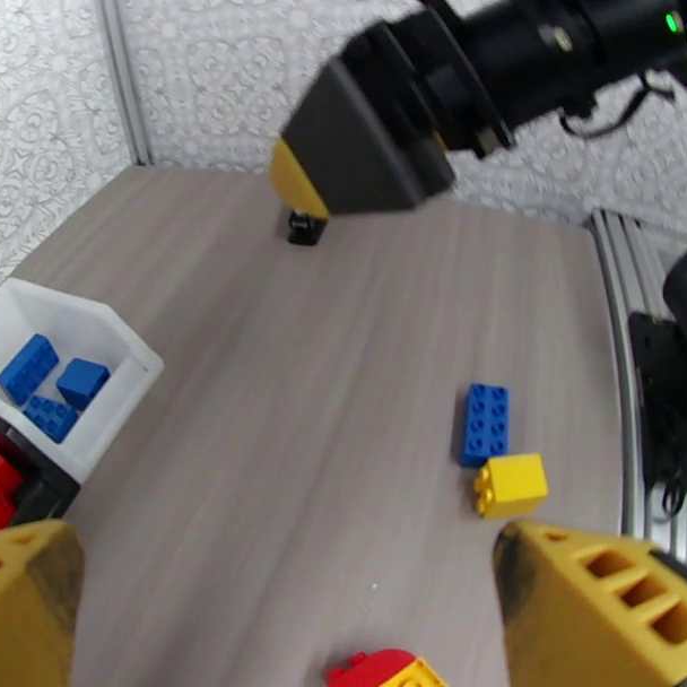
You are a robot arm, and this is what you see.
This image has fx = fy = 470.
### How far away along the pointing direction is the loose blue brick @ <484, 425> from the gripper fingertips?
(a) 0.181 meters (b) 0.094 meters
a

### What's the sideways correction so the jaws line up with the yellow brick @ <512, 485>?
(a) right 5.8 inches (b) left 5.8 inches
a

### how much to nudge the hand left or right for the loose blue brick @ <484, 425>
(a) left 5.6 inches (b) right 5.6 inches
b

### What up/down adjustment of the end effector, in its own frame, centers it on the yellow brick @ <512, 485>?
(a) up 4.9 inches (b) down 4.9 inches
b

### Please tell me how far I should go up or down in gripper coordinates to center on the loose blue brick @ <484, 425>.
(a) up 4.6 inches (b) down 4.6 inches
b

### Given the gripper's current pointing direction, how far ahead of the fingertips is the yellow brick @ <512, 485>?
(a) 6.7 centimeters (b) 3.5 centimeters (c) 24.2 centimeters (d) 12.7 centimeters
d

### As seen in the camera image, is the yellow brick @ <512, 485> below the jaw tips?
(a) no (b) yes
a

